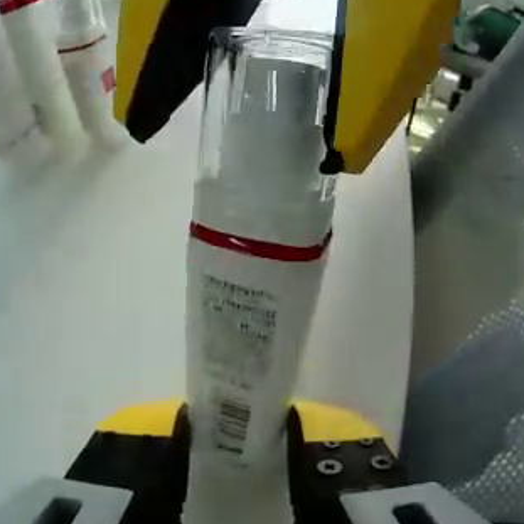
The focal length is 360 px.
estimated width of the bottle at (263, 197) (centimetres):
3
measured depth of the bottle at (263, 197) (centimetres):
7
